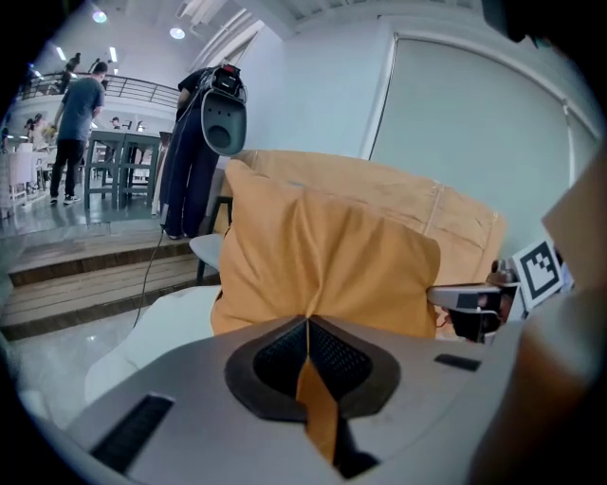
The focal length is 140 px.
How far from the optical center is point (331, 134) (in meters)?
0.74

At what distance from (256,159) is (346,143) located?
2.288ft

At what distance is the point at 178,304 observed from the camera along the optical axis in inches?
8.01

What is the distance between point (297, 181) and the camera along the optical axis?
2.766ft

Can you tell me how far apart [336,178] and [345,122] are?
0.38 m

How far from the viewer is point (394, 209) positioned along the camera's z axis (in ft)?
1.97

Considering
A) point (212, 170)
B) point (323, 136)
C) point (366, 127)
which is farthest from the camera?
point (212, 170)

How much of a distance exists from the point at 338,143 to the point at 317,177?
0.803 ft

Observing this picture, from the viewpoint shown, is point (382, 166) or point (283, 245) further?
point (382, 166)

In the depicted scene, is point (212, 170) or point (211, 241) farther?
point (212, 170)

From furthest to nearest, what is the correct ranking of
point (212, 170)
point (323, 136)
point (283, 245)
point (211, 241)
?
point (212, 170) → point (323, 136) → point (211, 241) → point (283, 245)

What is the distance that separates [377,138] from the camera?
0.75 metres

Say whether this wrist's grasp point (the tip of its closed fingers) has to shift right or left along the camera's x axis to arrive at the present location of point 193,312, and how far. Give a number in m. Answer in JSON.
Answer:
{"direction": "left", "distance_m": 0.214}

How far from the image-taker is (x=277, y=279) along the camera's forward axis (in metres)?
0.12

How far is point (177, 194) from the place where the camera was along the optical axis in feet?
2.58

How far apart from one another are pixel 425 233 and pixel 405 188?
0.737 feet

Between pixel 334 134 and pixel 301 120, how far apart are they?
309 mm

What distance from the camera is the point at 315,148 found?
0.80m

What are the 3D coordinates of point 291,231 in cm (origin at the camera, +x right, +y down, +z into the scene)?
(-1.1, -0.9, 12.0)

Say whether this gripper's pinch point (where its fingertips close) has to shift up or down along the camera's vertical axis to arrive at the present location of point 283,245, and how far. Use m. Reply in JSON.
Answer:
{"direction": "up", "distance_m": 0.051}

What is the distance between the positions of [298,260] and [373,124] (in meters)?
1.04

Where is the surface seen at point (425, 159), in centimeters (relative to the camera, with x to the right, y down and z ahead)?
(71.6, -49.5, 62.7)

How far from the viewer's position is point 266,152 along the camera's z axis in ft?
3.13

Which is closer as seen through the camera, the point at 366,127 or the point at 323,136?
the point at 366,127

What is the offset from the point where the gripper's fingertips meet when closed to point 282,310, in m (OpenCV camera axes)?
(-0.027, 0.004, 0.003)

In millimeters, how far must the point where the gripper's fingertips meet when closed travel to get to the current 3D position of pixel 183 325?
257

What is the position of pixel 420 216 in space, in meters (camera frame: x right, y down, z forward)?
(0.527, -0.120, 0.542)
